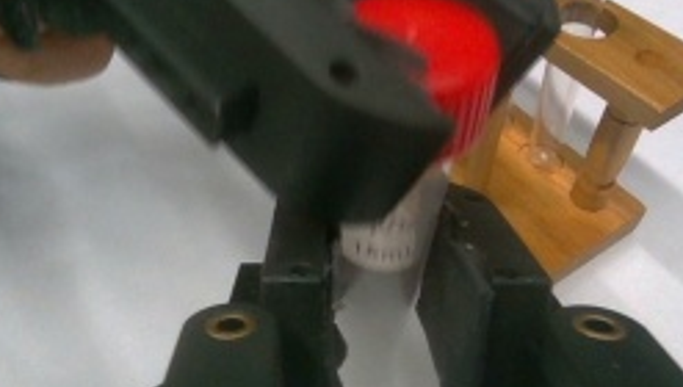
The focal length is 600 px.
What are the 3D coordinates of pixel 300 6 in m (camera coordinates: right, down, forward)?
(-0.004, -0.019, 0.061)

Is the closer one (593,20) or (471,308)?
(471,308)

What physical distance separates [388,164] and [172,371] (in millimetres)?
31

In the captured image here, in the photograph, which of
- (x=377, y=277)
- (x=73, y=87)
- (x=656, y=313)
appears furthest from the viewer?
(x=73, y=87)

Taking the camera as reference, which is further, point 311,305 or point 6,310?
point 6,310

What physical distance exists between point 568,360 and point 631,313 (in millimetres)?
193

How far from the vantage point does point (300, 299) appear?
73mm

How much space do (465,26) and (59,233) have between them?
237 mm

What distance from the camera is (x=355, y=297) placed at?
0.095 m

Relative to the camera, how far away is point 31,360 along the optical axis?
22.2cm

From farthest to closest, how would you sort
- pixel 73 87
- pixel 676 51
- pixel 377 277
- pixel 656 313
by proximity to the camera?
pixel 73 87 > pixel 656 313 > pixel 676 51 > pixel 377 277

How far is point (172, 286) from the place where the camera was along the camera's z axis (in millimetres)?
243

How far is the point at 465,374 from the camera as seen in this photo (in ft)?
0.265

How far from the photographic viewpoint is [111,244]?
0.257 m

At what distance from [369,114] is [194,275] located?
0.667ft

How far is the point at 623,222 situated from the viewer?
0.803ft

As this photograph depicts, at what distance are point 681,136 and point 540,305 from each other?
26.6cm

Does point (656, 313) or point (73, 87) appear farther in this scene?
point (73, 87)

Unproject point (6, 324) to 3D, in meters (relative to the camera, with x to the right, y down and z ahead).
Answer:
(-0.133, 0.052, 0.232)

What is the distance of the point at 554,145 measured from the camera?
0.257 meters

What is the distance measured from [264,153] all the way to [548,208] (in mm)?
201

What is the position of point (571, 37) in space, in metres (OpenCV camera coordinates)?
(0.078, -0.053, 0.208)

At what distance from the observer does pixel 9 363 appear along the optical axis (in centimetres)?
22.1
